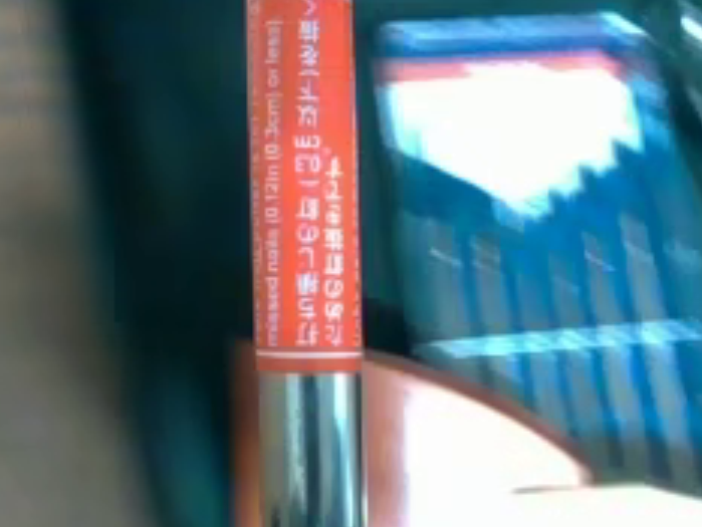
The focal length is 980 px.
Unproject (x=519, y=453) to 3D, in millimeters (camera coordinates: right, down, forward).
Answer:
(34, 39, 200)

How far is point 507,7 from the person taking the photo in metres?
0.269

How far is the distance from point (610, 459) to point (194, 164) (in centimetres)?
12.4

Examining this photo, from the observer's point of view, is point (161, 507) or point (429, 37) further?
point (429, 37)

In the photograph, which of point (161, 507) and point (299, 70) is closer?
point (299, 70)

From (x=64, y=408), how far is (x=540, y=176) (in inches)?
5.19

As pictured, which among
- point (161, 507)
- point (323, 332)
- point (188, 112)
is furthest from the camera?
point (188, 112)

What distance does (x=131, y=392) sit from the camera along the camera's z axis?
0.233 metres

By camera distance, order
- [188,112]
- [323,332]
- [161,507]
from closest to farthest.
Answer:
[323,332], [161,507], [188,112]

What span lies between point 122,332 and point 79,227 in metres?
0.030

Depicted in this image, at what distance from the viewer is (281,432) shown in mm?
83

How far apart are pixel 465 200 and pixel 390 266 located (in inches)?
1.03

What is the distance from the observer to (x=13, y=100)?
0.252 metres

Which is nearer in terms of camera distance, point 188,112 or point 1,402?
point 1,402

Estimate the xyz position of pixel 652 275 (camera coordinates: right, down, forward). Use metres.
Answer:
(0.075, 0.003, 0.247)

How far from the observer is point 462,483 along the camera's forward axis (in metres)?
0.198

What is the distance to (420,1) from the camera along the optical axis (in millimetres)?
255

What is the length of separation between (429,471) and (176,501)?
0.212 ft

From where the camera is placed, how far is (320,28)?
0.084m

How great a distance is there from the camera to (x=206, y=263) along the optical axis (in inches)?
9.54

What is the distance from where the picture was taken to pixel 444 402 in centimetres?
19.9

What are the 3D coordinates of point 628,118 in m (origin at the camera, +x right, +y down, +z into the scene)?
(0.073, -0.038, 0.263)

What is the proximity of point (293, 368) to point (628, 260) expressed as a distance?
181mm
